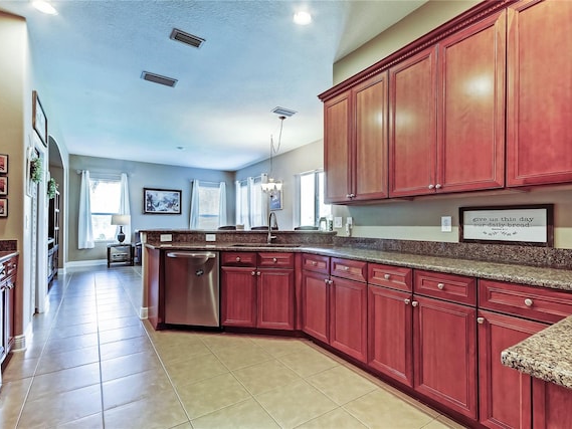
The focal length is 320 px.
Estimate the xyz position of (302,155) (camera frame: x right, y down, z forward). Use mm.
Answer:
(365, -1308, 7002)

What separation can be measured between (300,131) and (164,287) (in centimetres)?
368

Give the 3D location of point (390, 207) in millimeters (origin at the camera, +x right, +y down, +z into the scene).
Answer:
(929, -62, 2774)

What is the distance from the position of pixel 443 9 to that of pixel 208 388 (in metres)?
3.19

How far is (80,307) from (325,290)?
3.33 meters

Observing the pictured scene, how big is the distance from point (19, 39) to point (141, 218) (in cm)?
613

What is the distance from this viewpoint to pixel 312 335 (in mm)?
2874

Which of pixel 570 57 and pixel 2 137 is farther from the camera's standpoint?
pixel 2 137

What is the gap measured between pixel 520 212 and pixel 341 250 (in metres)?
1.35

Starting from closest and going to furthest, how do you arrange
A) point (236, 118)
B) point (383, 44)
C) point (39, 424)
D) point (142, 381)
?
1. point (39, 424)
2. point (142, 381)
3. point (383, 44)
4. point (236, 118)

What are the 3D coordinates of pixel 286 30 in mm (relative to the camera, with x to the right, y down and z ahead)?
(4, -1625, 2810)

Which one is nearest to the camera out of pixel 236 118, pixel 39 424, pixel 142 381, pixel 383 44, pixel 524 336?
pixel 524 336

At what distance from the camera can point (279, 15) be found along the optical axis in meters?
2.61

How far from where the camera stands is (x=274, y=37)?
9.56 ft

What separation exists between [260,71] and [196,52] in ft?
2.33

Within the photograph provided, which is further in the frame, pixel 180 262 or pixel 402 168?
pixel 180 262

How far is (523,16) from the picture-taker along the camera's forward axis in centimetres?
171

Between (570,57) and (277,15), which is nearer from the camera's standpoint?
(570,57)

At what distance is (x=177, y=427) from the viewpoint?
175 centimetres

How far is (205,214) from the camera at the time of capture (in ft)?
31.4

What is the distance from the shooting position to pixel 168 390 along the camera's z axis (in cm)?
214

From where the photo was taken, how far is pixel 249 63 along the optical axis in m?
3.40

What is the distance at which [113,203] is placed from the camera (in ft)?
27.1
